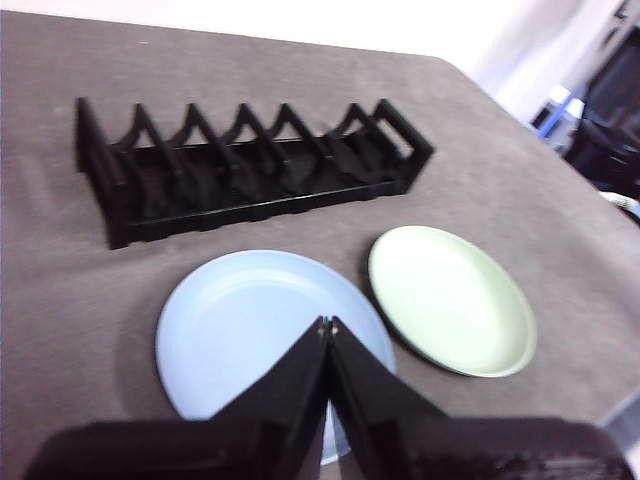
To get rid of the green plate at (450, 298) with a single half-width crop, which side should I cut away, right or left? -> right
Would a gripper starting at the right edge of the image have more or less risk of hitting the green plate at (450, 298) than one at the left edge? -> more
